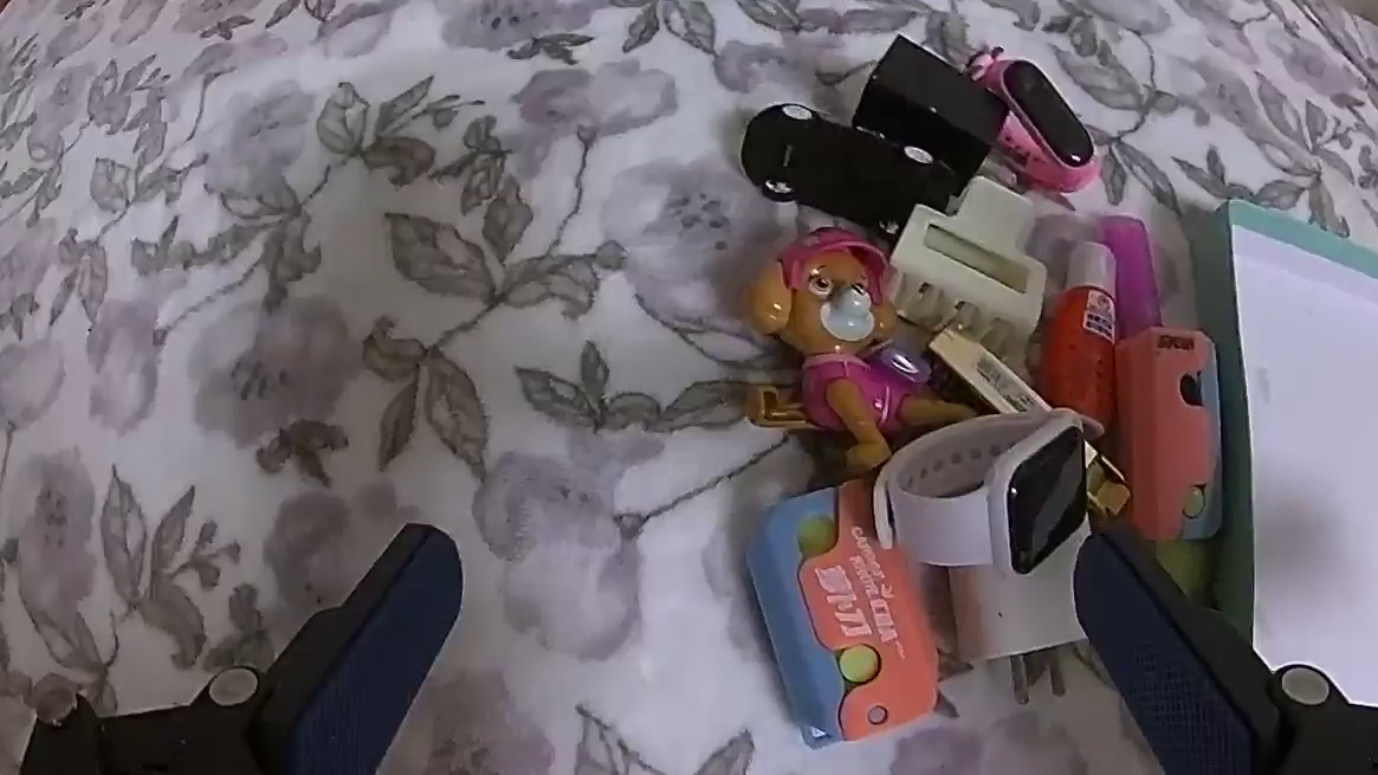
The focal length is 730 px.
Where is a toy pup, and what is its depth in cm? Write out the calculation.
Position in the image: (822, 297)
Endpoints: (792, 244), (897, 429)
Size in pixels = √((897 - 792)² + (429 - 244)²) = 213 px
True size ≈ 6.3 cm
Distance = focal length · true size / size in pixels = 730 · 6.3 / 213 = 21.6 cm
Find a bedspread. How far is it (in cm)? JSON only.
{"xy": [336, 201], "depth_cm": 24.8}
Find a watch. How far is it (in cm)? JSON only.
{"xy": [987, 490], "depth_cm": 16.7}
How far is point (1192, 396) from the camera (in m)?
0.209
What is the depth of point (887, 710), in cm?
17.0
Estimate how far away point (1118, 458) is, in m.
0.212
